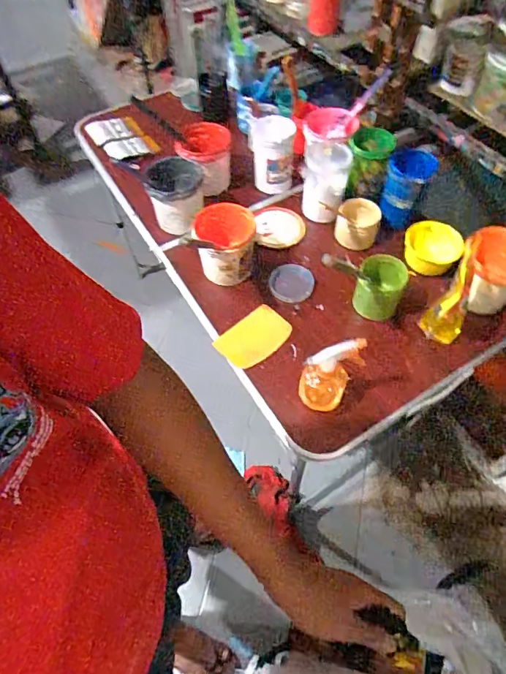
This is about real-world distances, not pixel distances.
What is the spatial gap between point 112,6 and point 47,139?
958mm

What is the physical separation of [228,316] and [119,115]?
65.3 centimetres

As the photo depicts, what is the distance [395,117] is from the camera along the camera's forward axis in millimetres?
1199

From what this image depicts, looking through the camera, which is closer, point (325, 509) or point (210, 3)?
point (325, 509)

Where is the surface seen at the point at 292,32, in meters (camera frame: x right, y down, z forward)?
(0.127, -0.971, 1.394)

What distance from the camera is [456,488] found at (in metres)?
1.36

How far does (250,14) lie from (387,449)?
1.57 meters

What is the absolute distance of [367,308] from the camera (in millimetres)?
854

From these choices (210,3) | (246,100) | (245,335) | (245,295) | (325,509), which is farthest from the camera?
(210,3)

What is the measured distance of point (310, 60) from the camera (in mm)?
1408

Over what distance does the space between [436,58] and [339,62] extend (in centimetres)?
27.8

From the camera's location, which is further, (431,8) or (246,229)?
(431,8)

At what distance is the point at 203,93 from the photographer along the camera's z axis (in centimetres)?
123.9

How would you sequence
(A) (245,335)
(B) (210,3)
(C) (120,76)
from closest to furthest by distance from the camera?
(A) (245,335)
(B) (210,3)
(C) (120,76)

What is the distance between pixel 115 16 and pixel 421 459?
2.54m

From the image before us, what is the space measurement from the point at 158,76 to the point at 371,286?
200.4 cm

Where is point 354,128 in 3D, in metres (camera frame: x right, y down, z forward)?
(0.228, -0.471, 0.986)

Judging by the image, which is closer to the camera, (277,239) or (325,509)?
(277,239)

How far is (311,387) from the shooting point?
0.77 metres

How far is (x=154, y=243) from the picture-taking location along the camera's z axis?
1003 mm

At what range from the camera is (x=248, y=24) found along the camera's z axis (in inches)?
63.15

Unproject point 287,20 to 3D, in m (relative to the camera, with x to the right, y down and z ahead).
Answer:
(0.108, -1.008, 1.394)

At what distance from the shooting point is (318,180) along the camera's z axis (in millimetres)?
1020
